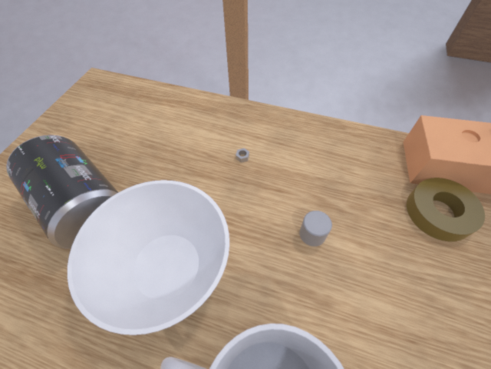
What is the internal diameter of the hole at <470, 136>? 0.8 inches
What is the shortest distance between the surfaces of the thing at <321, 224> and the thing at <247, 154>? 4.3 inches
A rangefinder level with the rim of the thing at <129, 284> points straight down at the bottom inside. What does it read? 2.1 inches
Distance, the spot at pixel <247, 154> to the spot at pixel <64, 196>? 8.0 inches
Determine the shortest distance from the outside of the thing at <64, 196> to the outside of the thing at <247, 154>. 5.6 inches
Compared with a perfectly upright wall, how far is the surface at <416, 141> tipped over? 0 degrees
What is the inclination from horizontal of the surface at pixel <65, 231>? 90 degrees
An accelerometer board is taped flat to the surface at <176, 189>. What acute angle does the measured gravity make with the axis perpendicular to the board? 74 degrees
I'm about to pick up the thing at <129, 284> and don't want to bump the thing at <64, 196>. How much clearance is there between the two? 0.2 inches
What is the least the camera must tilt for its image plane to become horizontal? 34 degrees
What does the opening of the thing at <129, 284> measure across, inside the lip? 5.1 inches
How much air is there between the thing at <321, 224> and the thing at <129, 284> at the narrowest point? 3.2 inches
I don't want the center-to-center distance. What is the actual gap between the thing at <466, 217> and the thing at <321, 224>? 3.9 inches
